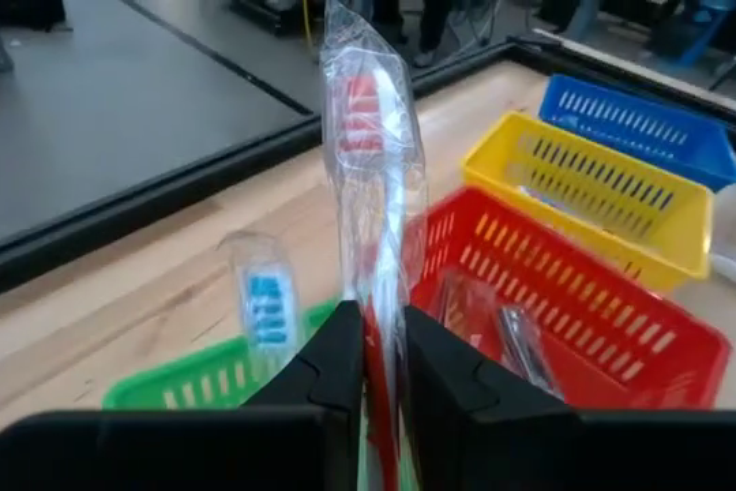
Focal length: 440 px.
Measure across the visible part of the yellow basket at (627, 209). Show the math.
Physical span ≈ 15.8 cm
Edge pixels: (492, 129), (707, 256)
Apparent span = √((707 - 492)² + (256 - 129)²) = 250 px
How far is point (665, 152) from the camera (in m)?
0.410
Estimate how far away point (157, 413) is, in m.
0.036
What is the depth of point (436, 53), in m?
2.720
